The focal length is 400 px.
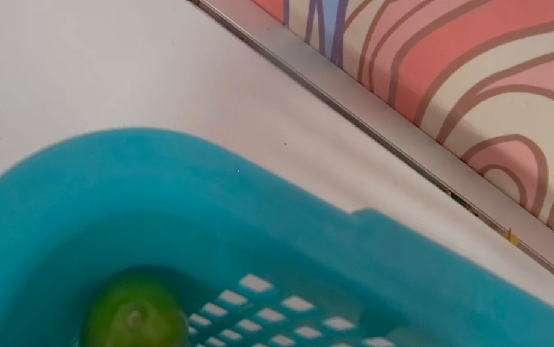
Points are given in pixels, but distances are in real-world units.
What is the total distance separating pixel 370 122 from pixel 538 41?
85 millimetres

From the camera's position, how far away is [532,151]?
0.242 meters

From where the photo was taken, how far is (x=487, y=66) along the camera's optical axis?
8.38 inches

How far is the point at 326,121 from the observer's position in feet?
0.711

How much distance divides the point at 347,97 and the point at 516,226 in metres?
0.124

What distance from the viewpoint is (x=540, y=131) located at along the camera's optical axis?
0.754 ft

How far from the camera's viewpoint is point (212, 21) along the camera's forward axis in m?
0.205

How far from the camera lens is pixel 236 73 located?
0.666 ft

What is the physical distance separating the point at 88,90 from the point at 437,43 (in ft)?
0.563

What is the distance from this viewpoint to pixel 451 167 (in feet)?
0.851

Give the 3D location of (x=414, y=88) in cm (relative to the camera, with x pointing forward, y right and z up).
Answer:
(24.0, 7.6, 4.5)

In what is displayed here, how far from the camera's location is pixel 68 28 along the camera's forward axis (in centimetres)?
17.4

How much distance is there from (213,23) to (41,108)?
0.310 ft

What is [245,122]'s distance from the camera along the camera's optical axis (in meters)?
0.198

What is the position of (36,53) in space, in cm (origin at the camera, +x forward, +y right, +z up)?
(16.5, -10.8, 5.0)

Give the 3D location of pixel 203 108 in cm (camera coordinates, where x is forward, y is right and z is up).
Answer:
(19.1, -3.7, 2.9)

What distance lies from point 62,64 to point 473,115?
215 mm

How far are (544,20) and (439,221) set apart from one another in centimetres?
9.8
